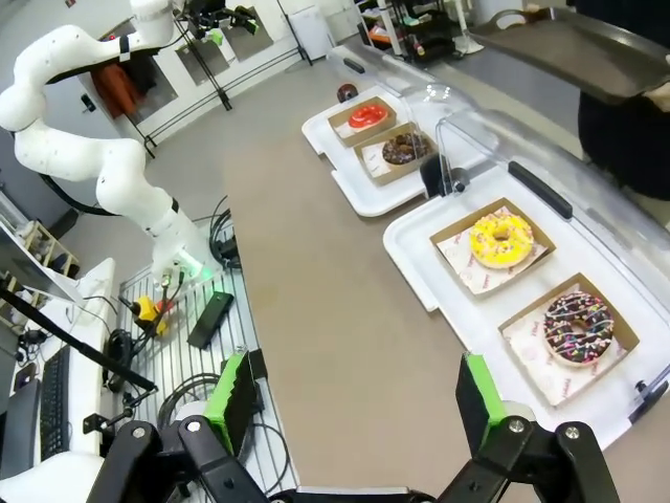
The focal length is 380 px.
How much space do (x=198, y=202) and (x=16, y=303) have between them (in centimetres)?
239.1

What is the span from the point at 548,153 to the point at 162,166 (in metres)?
3.848

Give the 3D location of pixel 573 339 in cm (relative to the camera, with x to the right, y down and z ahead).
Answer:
(27.3, 9.2, 37.4)

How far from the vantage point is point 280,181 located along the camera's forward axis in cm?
86.6

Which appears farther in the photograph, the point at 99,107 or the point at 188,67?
the point at 188,67

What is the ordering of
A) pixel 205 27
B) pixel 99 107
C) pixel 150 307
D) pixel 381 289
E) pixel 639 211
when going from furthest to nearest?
pixel 99 107, pixel 150 307, pixel 205 27, pixel 381 289, pixel 639 211

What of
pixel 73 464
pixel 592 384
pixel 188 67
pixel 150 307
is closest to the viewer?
pixel 73 464

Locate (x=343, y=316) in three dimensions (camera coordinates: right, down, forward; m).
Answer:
(0.011, 0.087, 0.571)

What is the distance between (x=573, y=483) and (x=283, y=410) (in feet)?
1.597

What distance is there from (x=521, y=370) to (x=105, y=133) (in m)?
4.192

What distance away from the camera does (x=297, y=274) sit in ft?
2.173

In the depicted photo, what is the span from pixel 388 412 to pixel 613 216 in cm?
35.4

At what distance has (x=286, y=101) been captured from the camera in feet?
11.022

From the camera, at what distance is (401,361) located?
0.492m

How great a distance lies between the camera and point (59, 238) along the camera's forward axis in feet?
12.454

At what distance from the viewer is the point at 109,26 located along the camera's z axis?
3001mm

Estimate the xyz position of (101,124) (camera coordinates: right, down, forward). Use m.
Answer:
(-2.443, -1.400, 3.241)

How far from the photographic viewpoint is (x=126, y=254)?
277.6 centimetres

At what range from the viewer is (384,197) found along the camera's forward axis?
2.258ft

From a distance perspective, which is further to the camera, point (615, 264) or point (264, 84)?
point (264, 84)

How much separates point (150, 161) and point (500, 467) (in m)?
4.453

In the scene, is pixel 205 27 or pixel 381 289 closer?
pixel 381 289

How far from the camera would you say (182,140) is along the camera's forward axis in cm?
378.8
